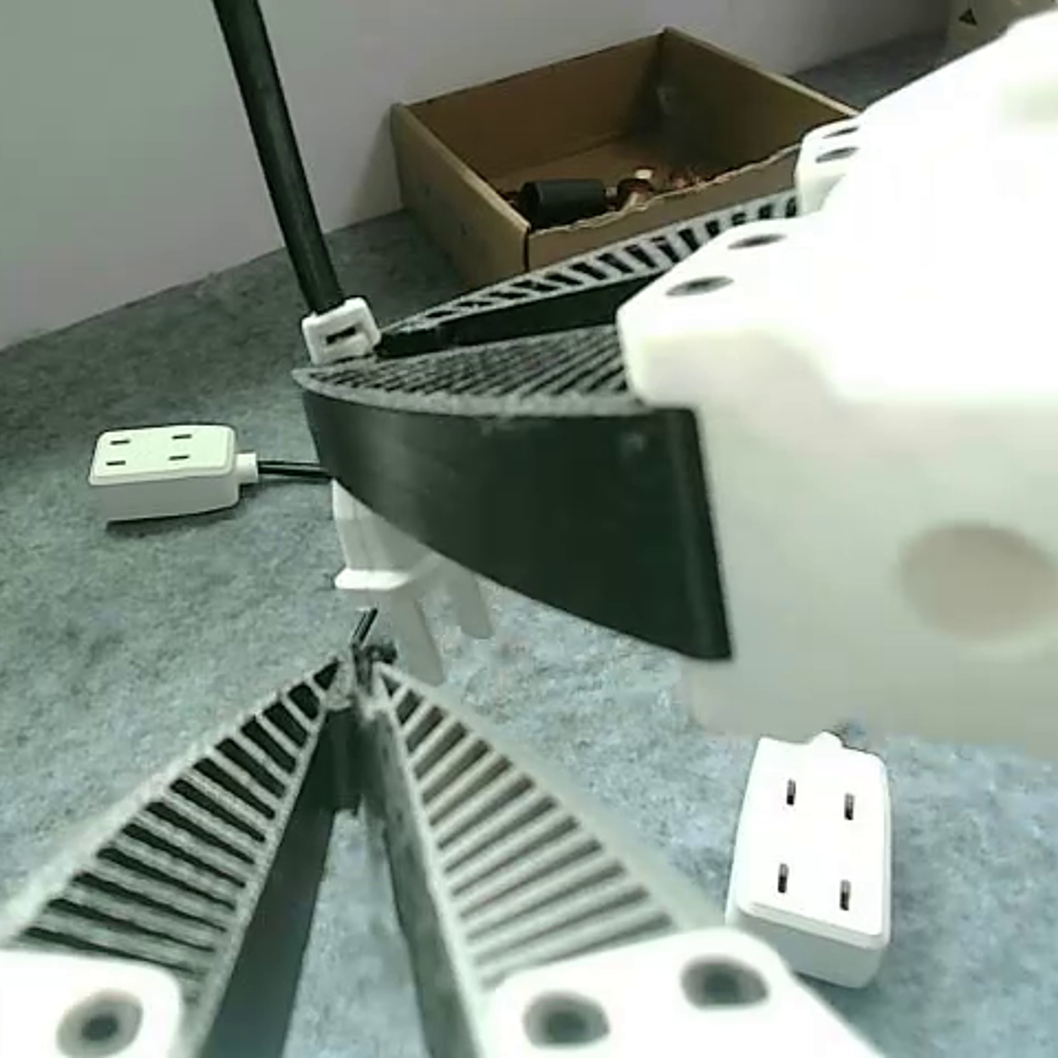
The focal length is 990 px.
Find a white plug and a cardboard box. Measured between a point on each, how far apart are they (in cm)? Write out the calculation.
White plug: pixel (810, 887), depth ≈ 20.3 cm
Cardboard box: pixel (662, 100), depth ≈ 50.0 cm
Difference across the image ≈ 29.2 cm
Depth difference = 50.0 - 20.3 = 29.7 cm
Total distance = √(difference across the image² + depth difference²) = √(29.2² + 29.7²) = 41.7 cm
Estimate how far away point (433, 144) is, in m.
0.427
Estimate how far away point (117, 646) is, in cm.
30.8
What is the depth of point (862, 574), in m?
0.068
